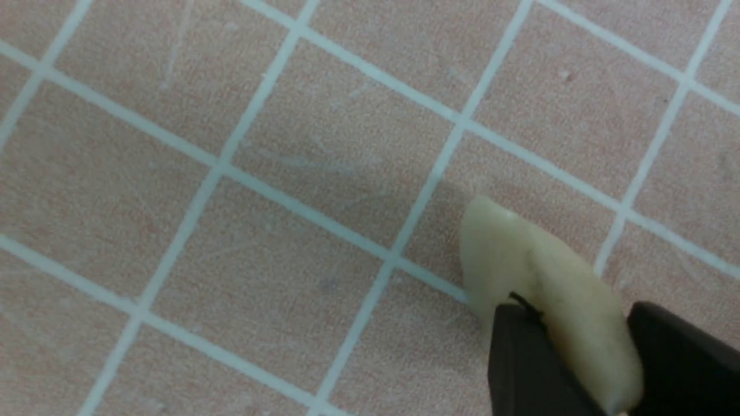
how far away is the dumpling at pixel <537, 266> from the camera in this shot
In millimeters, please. 111 mm.
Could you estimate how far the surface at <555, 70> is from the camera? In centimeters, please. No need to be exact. 14 cm.
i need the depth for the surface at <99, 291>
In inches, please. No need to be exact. 5 in.
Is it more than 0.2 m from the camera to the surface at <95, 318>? No.
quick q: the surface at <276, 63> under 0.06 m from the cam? No.
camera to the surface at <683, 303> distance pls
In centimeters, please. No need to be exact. 14 cm.
